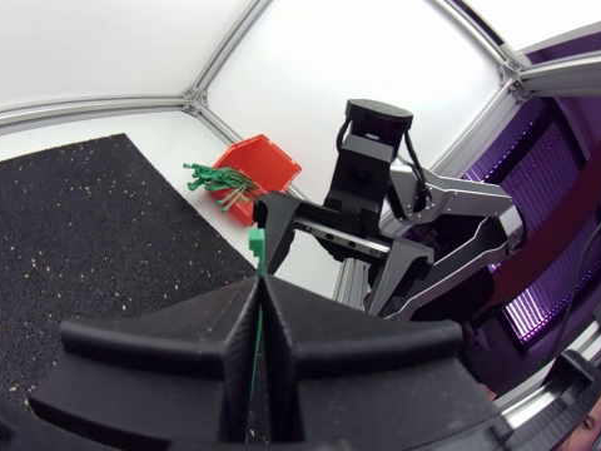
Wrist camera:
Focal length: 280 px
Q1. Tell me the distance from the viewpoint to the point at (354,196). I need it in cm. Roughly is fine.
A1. About 24 cm

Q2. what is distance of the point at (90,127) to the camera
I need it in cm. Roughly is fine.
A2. About 45 cm

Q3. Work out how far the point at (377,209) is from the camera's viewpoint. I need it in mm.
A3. About 230 mm

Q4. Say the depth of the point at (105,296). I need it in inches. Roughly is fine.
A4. About 11 in

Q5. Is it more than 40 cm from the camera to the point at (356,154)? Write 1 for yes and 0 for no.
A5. 0

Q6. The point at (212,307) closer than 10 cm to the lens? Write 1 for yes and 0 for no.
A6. 1

